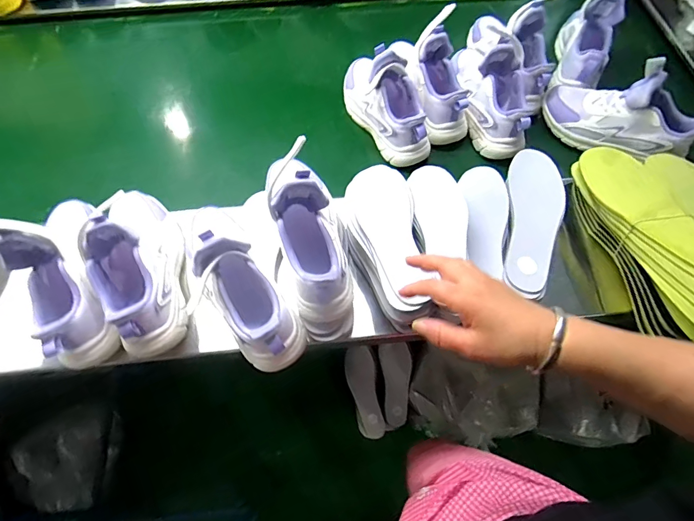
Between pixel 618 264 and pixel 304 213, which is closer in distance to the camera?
pixel 304 213

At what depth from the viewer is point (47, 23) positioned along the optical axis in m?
0.950

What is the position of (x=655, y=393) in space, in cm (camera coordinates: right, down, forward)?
(21.8, 9.4, 28.1)

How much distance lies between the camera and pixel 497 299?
0.314 metres

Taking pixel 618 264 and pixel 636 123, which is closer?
pixel 618 264

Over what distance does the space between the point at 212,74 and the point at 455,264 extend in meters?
0.839

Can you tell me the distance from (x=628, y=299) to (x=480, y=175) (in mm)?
274

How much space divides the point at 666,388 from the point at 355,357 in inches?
36.52

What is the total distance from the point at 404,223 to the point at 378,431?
0.784m

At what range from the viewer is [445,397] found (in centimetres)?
99.9

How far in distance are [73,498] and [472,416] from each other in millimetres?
998

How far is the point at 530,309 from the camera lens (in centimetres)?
31.3

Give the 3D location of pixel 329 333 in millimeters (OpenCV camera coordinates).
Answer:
(-24, 97, 526)

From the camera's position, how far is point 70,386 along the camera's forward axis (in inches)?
42.52

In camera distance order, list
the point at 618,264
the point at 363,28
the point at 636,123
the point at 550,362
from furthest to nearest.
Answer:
the point at 363,28 > the point at 636,123 > the point at 618,264 > the point at 550,362

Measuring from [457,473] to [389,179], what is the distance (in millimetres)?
425

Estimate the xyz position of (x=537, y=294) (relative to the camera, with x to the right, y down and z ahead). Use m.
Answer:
(0.256, 0.046, 0.535)

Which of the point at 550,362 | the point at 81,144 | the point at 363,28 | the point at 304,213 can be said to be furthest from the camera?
the point at 363,28

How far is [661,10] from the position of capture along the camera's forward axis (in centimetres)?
93.3

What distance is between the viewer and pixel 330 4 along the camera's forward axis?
3.098ft

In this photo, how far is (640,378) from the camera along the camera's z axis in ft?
0.912

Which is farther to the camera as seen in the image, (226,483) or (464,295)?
(226,483)

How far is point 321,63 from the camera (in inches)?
36.81
